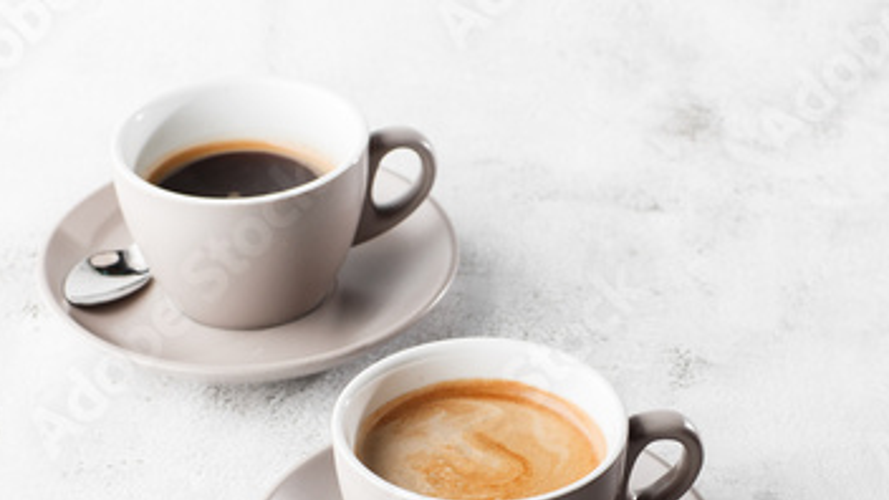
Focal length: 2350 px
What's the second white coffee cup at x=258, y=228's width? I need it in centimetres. 8.7 centimetres
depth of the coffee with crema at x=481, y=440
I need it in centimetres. 72.8 centimetres
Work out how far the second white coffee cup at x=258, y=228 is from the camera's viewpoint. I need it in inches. 32.1 inches
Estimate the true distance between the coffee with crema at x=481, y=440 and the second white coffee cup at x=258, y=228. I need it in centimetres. 13.9 centimetres
